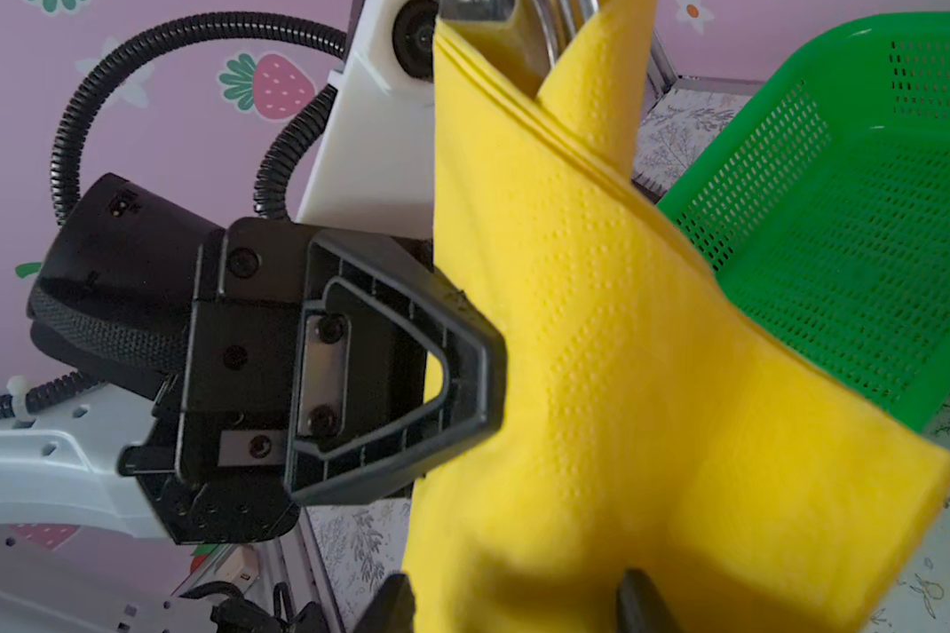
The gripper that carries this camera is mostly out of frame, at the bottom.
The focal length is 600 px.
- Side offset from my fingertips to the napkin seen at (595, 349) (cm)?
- Approximately 1.3 cm right.
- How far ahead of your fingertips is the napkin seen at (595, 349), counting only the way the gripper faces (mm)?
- I'd say 14 mm.
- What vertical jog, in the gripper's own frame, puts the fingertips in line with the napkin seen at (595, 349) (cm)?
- The gripper should go 3.6 cm up.
